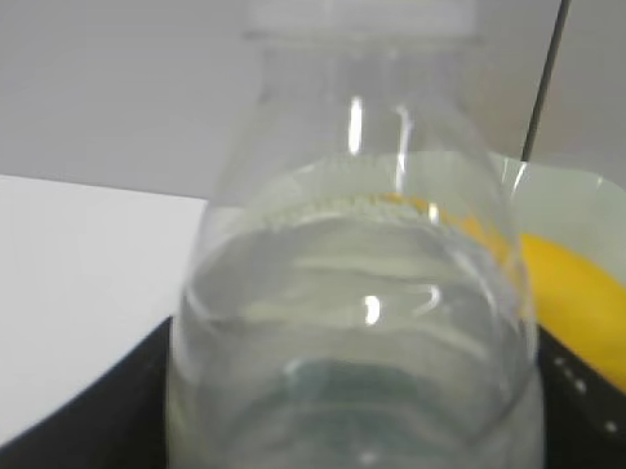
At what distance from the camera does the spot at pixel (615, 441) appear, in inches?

3.1 inches

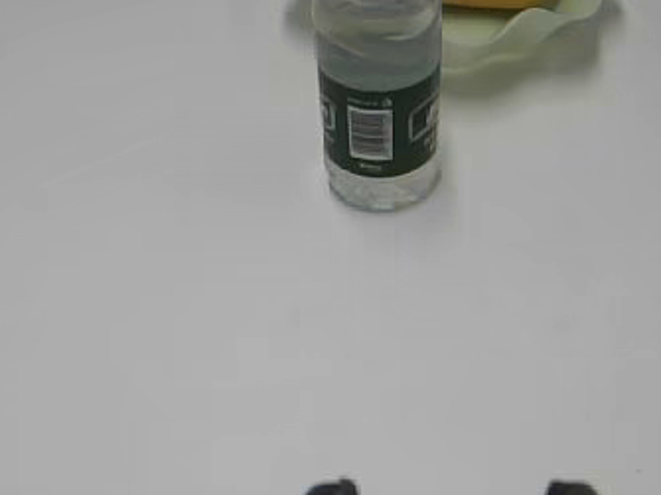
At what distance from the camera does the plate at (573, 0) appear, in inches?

22.7 inches

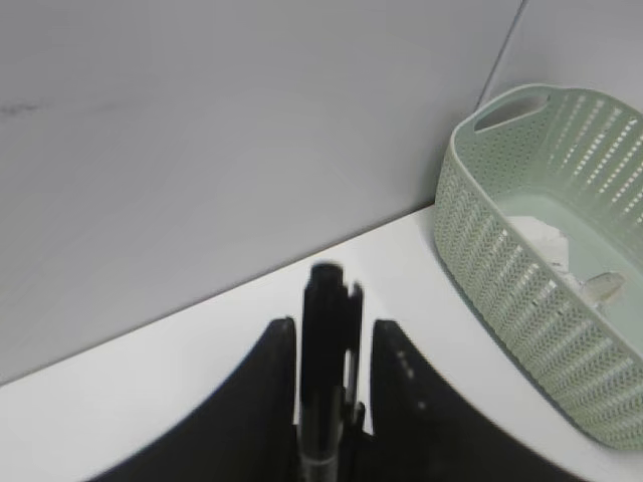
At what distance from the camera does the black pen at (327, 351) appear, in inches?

4.3 inches

